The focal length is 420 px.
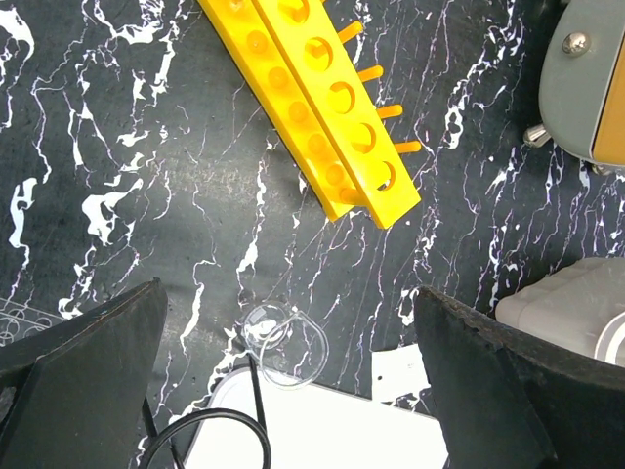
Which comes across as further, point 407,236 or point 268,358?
point 407,236

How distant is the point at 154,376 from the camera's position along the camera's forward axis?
350 millimetres

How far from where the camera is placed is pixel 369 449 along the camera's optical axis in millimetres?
441

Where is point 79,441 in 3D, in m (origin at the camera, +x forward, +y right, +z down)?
(0.088, -0.050, 0.045)

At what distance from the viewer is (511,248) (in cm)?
50.1

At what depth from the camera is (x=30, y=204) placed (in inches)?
11.68

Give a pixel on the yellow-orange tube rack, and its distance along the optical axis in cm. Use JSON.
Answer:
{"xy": [315, 106], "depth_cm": 28.3}

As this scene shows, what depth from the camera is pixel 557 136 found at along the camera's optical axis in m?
0.431

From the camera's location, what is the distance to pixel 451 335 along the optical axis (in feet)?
0.374

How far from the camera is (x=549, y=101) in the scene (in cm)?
44.2

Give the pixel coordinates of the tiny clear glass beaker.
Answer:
(276, 342)

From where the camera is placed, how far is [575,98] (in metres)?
0.417

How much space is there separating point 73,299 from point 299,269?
189mm

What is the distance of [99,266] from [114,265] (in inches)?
0.45

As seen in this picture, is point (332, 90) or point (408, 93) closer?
point (332, 90)

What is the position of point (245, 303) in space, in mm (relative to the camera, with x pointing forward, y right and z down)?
(376, -60, 62)

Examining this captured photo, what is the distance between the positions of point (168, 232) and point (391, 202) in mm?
179

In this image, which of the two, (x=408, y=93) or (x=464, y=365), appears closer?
(x=464, y=365)

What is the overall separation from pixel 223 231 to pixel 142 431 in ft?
0.609
